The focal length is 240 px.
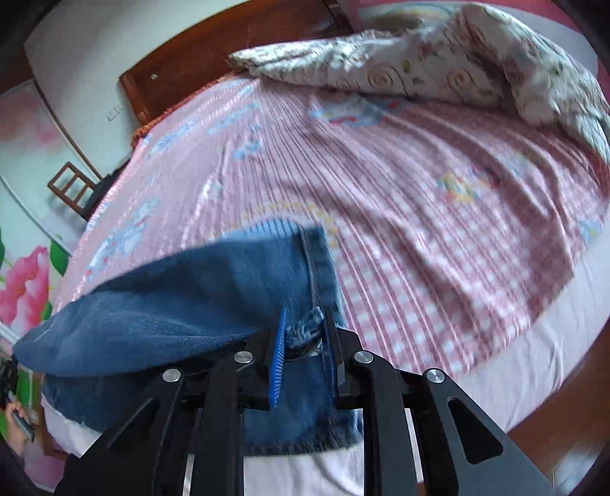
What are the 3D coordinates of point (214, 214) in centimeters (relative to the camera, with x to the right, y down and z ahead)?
(-13.4, -5.8, 32.3)

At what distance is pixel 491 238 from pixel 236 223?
285 mm

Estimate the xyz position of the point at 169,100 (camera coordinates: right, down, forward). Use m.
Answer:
(-1.065, -1.198, 1.306)

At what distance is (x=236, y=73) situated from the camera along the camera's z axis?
1.07 m

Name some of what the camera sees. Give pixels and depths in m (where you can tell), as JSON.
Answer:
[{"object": "floral quilt", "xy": [438, 60]}, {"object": "blue jeans", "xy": [198, 282]}, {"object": "pink checked sheet", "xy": [438, 244], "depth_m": 0.177}]

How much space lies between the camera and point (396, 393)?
5.7 centimetres

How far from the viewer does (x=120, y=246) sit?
0.43m

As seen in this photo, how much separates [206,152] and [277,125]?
0.655 feet

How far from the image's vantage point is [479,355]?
0.12 m

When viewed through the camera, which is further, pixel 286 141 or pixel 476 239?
pixel 286 141

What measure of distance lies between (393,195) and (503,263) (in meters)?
0.13

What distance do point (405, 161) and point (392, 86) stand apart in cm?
26.4

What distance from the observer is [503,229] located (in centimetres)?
16.1

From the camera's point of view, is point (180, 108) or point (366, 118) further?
point (180, 108)

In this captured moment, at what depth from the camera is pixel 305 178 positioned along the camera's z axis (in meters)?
0.29

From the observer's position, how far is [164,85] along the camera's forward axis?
3.981ft

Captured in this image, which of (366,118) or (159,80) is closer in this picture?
(366,118)

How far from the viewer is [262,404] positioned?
2.39 inches
